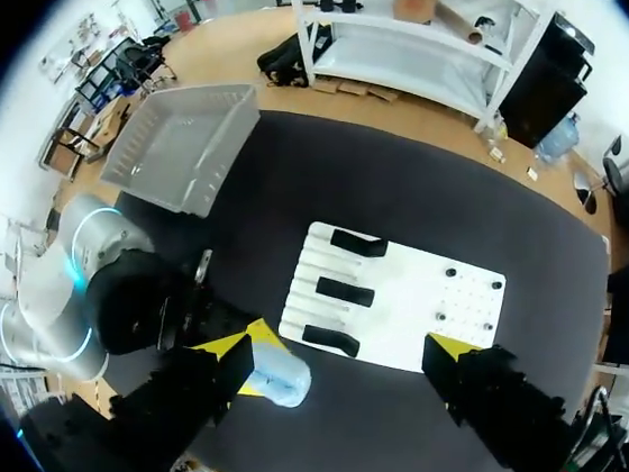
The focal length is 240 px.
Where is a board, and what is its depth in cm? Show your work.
Location: (416, 301)
Edge pixels: (377, 363), (410, 247)
Span in the image = sqrt((410 - 377)^2 + (363 - 247)^2) = 121 px
Actual span: about 15.8 cm
Distance = focal length * actual span / span in the image = 240 * 15.8 / 121 = 31.3 cm
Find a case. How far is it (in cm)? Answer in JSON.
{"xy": [281, 377], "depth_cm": 12.8}
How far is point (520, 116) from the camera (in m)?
0.998
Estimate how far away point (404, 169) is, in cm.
33.7
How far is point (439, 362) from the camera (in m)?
0.100
